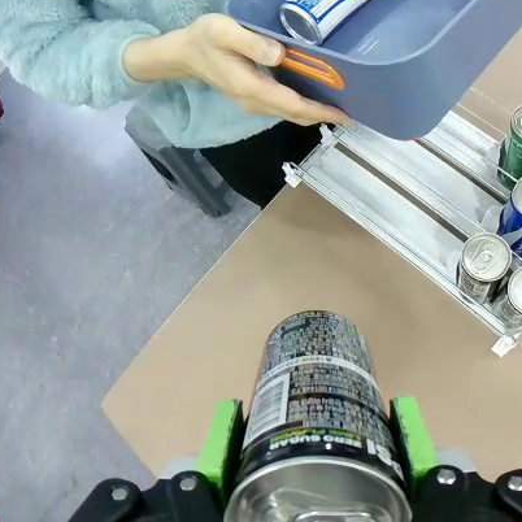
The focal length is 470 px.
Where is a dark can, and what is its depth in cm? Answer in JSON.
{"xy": [318, 503], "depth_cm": 10.3}
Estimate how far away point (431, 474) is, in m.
0.104
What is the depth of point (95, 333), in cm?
166.3
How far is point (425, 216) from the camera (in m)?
0.599
